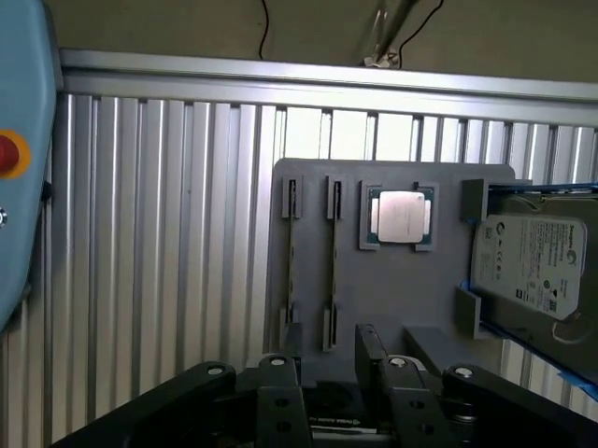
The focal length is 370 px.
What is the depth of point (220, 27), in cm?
115.2
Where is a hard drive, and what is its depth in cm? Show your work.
Location: (534, 259)
Endpoints: (533, 192), (533, 349)
Apparent size = 349 - 192 = 157 px
Real size ≈ 10.1 cm
Distance = focal length * real size / apparent size = 370 * 10.1 / 157 = 23.8 cm
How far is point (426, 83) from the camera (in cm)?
31.7
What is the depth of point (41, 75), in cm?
27.4
